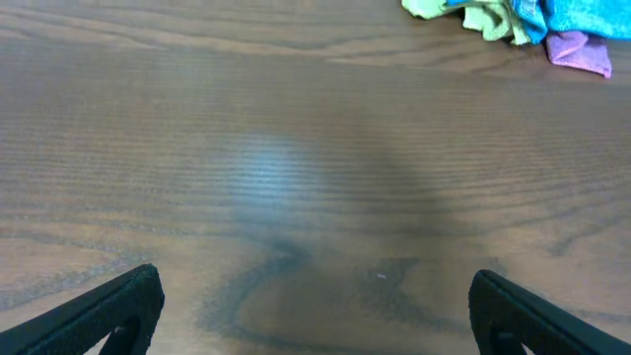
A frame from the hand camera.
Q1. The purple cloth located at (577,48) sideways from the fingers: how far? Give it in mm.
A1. Right: 264mm.

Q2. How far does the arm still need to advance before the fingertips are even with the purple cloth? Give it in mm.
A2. 273mm.

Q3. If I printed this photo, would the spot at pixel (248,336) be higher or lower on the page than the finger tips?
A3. Lower.

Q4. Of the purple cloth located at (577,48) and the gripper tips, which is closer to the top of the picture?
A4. The purple cloth located at (577,48).

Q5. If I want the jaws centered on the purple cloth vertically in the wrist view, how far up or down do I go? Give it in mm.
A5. Up: 55mm.

